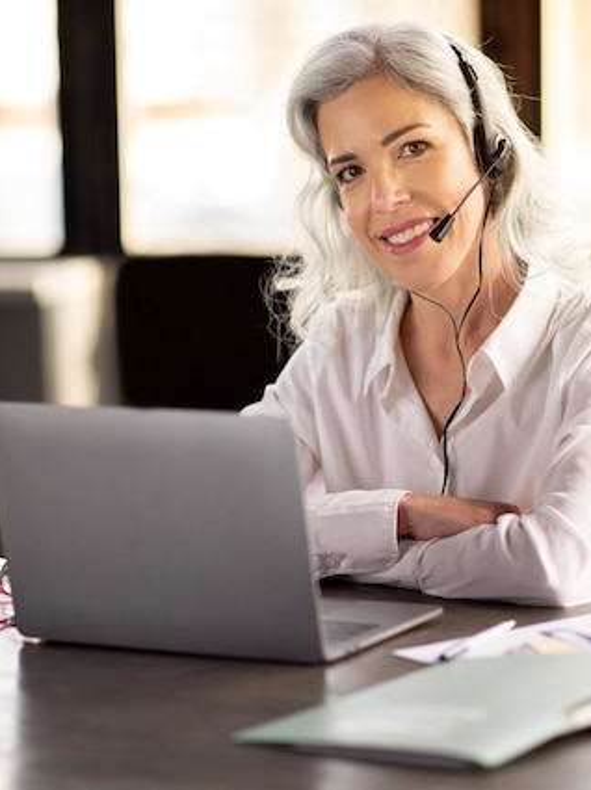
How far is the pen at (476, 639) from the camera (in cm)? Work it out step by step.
Opposite edges: (437, 659), (516, 623)
True span parallel to the image plane ≈ 6.4 cm
Span in the image = √((516 - 437)² + (659 - 623)²) = 87 px
Focal length ≈ 3000 px
Distance = focal length · true span / span in the image = 3000 · 6.4 / 87 = 220.7 cm
